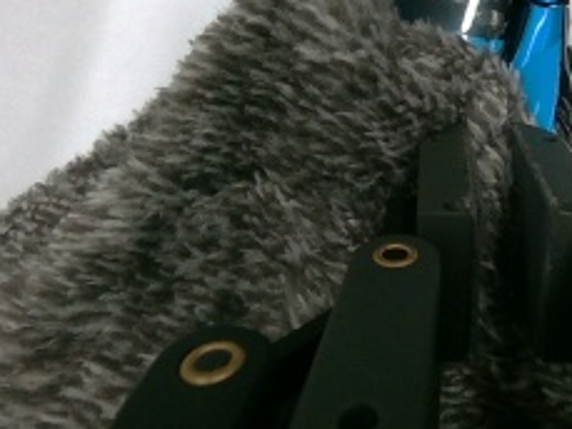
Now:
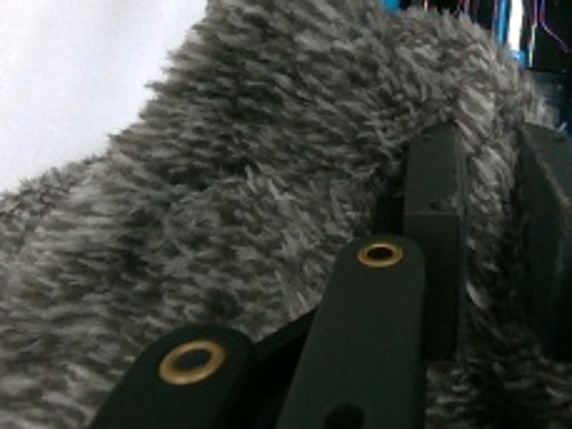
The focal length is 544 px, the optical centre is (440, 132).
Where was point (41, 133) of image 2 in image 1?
[17, 58]
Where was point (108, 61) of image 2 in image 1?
out of view
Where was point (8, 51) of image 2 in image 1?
out of view
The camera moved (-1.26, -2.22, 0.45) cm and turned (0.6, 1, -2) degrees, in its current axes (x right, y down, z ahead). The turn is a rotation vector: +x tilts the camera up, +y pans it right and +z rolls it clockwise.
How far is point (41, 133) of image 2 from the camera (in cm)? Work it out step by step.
Same point in image 1: (17, 58)
Lens distortion: small
Without the rotation = (17, 58) rotated by (-0.6, -1, 2) degrees = (5, 48)
Shift in y = 48 − 133 = -85 px
Pixels from centre = 48 − 132 = -84 px
Depth = (focal length × move down − pixels from centre × move ahead) ÷ shift = (544 × (-2.22) − (-84) × 0.45) ÷ (-85) = (-1207.68 − (-37.8)) ÷ (-85) = -1169.88 ÷ (-85) = 13.8 cm
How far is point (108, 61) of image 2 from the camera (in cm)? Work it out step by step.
Same point in image 1: out of view, so can't triangulate
Estimated depth ≈ 14.5 cm
